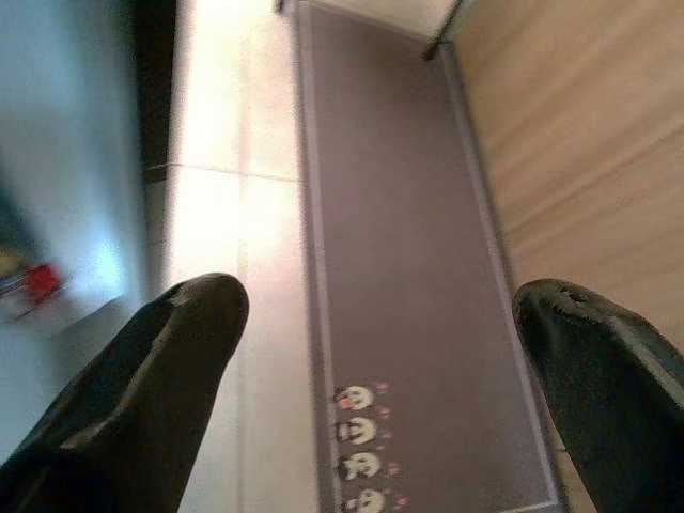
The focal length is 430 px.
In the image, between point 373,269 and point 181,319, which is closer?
point 181,319

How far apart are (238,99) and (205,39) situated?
6.35 inches

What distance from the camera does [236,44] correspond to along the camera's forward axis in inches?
36.47

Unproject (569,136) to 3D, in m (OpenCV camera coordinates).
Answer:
(0.450, -0.230, 0.861)

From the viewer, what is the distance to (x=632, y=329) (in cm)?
6.9

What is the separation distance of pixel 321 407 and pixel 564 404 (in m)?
0.684

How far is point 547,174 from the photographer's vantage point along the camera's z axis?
0.902 meters

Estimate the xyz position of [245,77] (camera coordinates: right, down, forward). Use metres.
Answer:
(-0.203, -0.362, 0.900)

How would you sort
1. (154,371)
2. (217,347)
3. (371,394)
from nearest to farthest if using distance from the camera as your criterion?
(154,371)
(217,347)
(371,394)

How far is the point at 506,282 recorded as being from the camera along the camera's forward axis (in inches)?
37.84

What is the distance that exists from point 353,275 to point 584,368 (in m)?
0.760

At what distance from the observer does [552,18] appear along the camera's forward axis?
2.935ft

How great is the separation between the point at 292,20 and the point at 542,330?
1.090 meters

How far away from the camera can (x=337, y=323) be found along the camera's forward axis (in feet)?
2.598

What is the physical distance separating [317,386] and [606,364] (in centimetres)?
70.2

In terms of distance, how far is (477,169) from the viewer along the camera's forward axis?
1.060 meters

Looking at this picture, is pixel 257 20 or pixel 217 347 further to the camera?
pixel 257 20

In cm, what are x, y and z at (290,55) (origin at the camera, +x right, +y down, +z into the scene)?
(-11.8, -43.9, 96.6)

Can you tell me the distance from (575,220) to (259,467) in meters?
0.720

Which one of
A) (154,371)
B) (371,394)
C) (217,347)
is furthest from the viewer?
(371,394)

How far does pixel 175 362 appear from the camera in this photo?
6.8cm

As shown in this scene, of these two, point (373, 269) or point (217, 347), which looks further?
point (373, 269)

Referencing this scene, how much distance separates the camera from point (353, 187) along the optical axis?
35.31 inches
